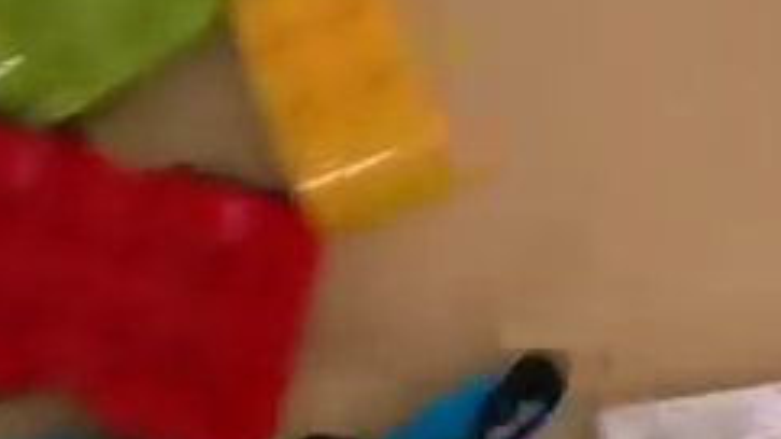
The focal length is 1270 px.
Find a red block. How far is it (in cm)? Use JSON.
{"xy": [46, 269], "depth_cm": 27.3}
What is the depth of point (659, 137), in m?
0.277
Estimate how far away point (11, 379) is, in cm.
27.8
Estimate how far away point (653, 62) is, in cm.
27.7
